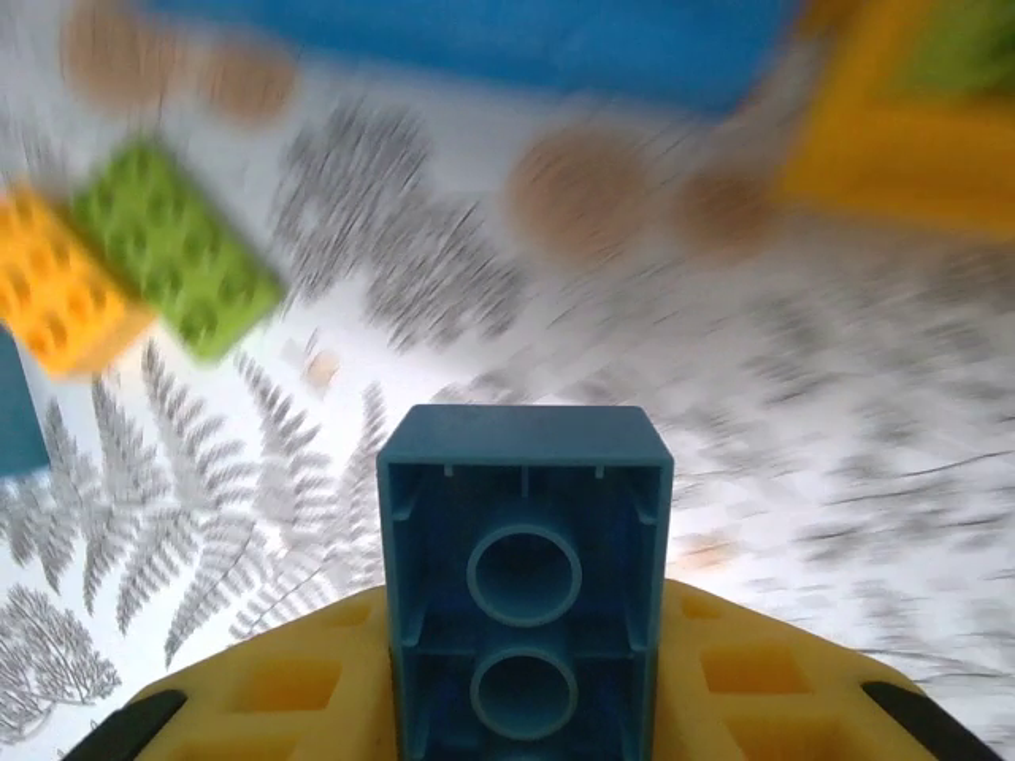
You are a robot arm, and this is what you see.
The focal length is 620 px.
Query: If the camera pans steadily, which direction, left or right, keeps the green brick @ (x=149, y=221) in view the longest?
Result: Left.
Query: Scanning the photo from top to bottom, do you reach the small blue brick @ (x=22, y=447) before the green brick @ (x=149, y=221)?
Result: No.
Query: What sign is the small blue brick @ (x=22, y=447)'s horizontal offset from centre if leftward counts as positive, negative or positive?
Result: Positive.
